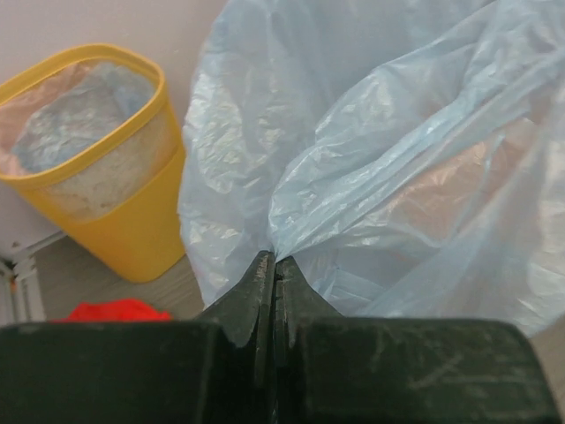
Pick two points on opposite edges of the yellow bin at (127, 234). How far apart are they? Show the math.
Actual size: about 24.0 cm
Opposite edges: (47, 217), (161, 70)
Size in the image = sqrt((161 - 47)^2 + (217 - 70)^2) = 186 px
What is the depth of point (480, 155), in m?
0.17
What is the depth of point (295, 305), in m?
0.09
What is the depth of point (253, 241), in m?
0.16
